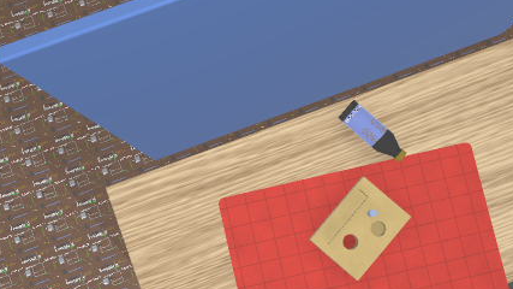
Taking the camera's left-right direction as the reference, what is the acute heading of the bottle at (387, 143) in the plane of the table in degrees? approx. 42°
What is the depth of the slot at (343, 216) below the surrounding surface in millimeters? approx. 10 millimeters
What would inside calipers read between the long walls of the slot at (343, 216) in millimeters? approx. 30 millimeters
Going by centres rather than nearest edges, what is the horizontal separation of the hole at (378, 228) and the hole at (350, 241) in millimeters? approx. 72 millimeters
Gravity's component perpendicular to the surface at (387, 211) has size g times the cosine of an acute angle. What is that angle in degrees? approx. 0°
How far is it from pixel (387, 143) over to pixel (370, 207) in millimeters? approx. 153 millimeters
